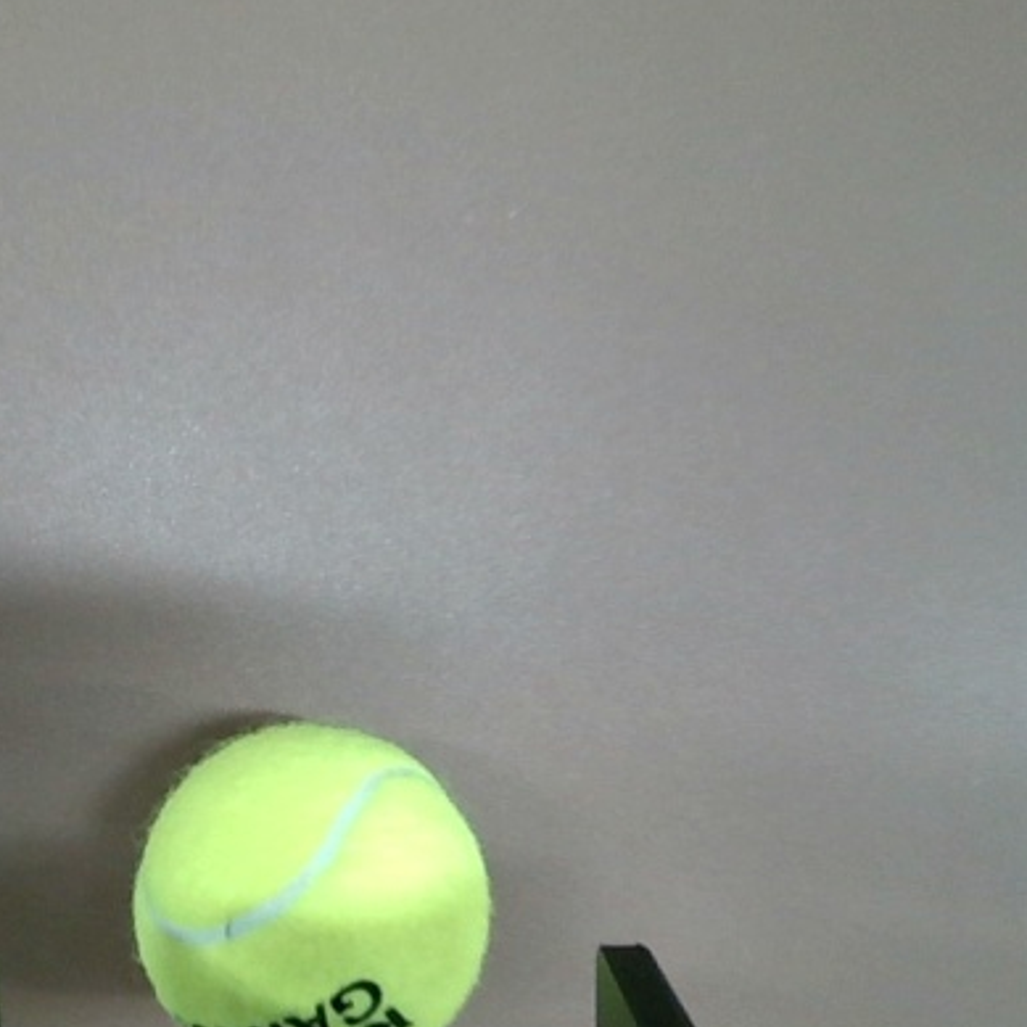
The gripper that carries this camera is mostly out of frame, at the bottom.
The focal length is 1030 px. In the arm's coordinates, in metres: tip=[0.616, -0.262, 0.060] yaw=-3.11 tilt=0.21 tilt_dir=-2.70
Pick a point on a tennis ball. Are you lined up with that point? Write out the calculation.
Tennis ball: pixel (312, 893)
Where the gripper would land: (292, 977)
Offset right in the picture: about 0.003 m
Offset up in the picture: about 0.014 m
Picture right, in the arm's axes = (cos(yaw), sin(yaw)) = (cos(-3.11), sin(-3.11)) = (-1.000, -0.032)
Picture up, in the arm's axes = (-sin(yaw), cos(yaw)) = (0.032, -1.000)
Move = offset right * picture right + offset up * picture up = 0.003 * (-1.000, -0.032) + 0.014 * (0.032, -1.000) = (-0.003, -0.014) m
Goal = tip + move = (0.616, -0.262) + (-0.003, -0.014) = (0.613, -0.276) m
Length of the move = sqrt((-0.003)^2 + (-0.014)^2) = 0.014 m
Lined up (within 0.02 m)? 0.014 < 0.02, so yes
